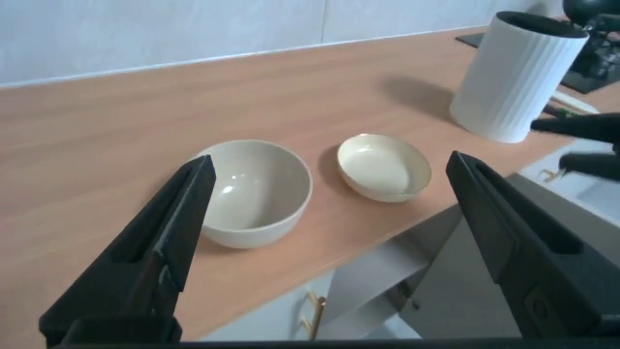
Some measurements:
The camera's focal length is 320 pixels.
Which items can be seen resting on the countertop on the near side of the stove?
Two bowls and a white ribbed container.
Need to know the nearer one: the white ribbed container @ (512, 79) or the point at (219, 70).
white ribbed container @ (512, 79)
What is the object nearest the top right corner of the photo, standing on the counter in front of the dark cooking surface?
A white ribbed container.
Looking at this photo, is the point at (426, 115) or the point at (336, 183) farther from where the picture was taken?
point at (426, 115)
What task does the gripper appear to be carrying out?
Possibly reaching for or arranging the bowls.
